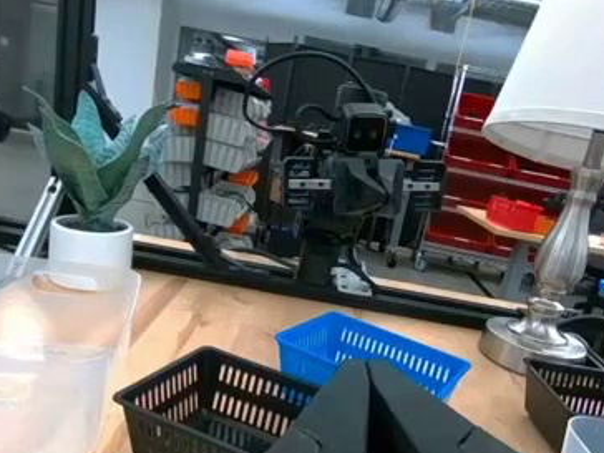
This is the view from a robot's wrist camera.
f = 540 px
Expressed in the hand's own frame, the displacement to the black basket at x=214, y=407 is nine centimetres left, eighteen centimetres down and twenty-seven centimetres forward.
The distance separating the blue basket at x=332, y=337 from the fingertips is forty-four centimetres.
